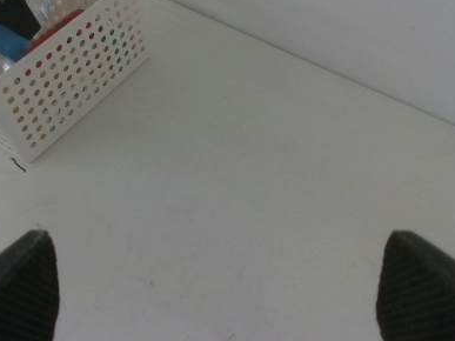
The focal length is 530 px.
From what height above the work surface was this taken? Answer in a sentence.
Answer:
The camera is 50.4 centimeters above the work surface.
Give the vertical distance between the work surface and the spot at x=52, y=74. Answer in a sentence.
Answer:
Relative to the work surface, the height of the spot at x=52, y=74 is 9.9 centimeters.
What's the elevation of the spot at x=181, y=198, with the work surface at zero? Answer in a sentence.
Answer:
Measured up from the work surface, the spot at x=181, y=198 is at 0.0 centimeters.
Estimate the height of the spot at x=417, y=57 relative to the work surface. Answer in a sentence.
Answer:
Measured up from the work surface, the spot at x=417, y=57 is at 6.2 centimeters.
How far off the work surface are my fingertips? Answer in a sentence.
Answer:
The fingertips are 39.2 centimeters off the work surface.
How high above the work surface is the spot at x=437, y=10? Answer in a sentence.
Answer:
Measured up from the work surface, the spot at x=437, y=10 is at 13.0 centimeters.
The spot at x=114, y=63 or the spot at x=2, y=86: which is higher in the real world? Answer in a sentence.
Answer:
Of the spot at x=114, y=63 and the spot at x=2, y=86, the spot at x=2, y=86 is higher.
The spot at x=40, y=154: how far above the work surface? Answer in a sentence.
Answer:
The spot at x=40, y=154 is 0.0 centimeters above the work surface.
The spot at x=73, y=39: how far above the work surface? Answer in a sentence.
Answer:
Measured up from the work surface, the spot at x=73, y=39 is at 12.0 centimeters.
